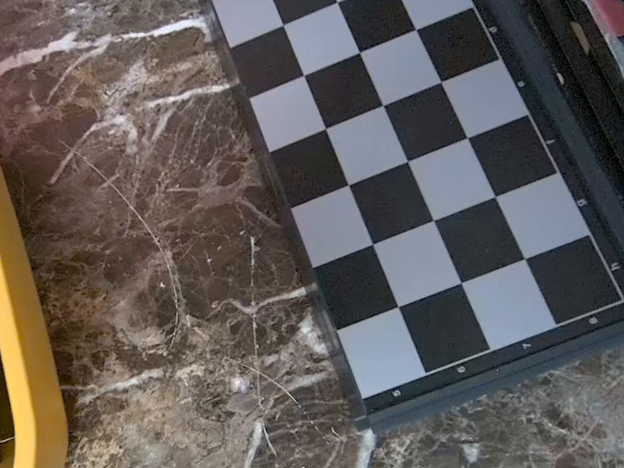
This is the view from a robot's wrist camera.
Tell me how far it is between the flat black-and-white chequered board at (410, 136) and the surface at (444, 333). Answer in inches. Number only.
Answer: 3.3
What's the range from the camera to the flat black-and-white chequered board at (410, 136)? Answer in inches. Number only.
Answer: 9.4
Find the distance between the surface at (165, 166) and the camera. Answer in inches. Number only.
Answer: 10.4
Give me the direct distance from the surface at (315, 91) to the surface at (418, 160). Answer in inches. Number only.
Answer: 2.2
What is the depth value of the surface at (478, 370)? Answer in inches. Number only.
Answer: 8.2
